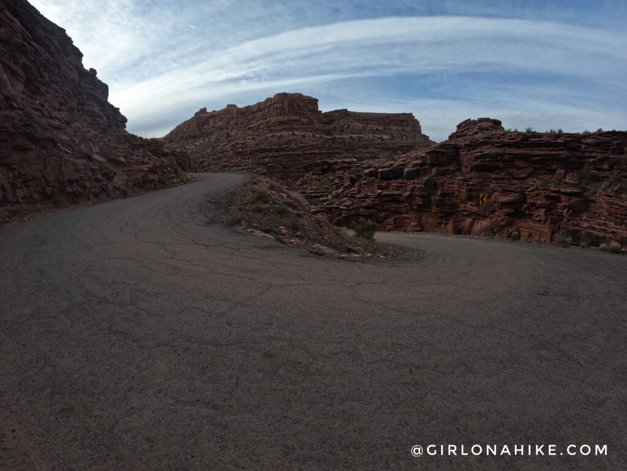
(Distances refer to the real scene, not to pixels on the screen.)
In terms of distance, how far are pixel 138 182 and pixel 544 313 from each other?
21.8 meters

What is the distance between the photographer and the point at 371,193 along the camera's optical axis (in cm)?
3112

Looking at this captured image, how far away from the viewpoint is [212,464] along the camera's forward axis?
85.5 inches

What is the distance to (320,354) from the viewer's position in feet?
11.6

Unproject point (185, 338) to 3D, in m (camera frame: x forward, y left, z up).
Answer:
(3.75, 1.36, -1.10)

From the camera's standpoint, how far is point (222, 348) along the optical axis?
11.7 feet

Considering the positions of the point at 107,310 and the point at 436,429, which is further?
the point at 107,310

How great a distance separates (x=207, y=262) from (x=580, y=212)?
21.8 meters

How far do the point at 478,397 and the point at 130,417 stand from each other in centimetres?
275

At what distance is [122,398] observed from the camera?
2779 mm

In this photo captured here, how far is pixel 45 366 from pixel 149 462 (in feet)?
5.76

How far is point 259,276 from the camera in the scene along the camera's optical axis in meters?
6.19

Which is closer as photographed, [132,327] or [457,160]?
[132,327]

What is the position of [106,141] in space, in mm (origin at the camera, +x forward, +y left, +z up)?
(23812, 14006, 6329)

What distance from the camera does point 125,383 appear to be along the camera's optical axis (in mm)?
2961

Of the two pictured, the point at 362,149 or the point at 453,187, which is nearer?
the point at 453,187

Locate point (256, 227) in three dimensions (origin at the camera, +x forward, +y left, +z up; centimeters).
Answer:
(1095, 176, 26)

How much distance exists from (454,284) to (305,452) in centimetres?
508

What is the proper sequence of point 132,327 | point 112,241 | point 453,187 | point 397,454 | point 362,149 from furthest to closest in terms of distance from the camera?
point 362,149 > point 453,187 > point 112,241 > point 132,327 > point 397,454

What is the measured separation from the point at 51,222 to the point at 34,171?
4875mm

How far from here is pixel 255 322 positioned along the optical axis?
4.21 meters

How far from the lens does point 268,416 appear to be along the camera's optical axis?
261 centimetres

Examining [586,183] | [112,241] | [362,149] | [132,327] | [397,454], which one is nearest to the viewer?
[397,454]
